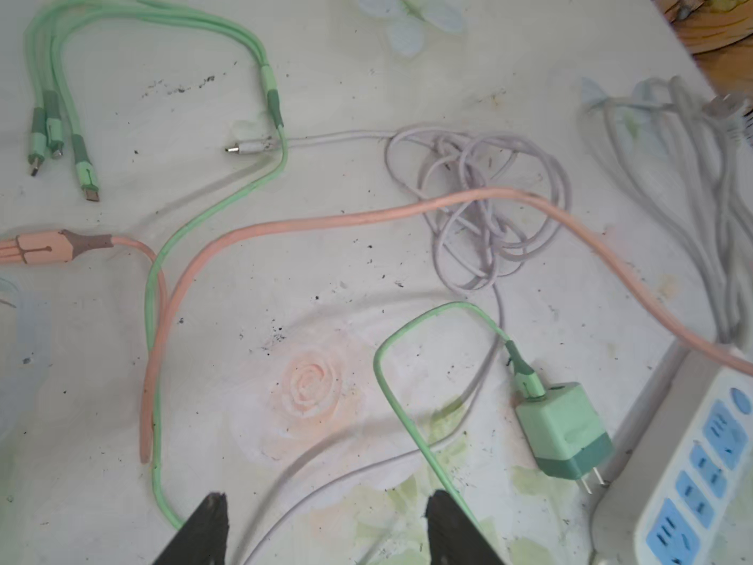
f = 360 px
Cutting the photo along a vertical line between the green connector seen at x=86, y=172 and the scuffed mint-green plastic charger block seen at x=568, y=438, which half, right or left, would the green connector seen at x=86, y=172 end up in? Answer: left
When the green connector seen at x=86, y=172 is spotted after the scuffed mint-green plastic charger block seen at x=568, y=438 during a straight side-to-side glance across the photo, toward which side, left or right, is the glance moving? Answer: left
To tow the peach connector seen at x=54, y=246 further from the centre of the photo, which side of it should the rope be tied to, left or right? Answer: left
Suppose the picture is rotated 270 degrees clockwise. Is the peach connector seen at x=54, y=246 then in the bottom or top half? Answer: bottom
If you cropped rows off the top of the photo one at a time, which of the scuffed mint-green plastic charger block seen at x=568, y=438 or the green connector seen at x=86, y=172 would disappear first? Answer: the green connector
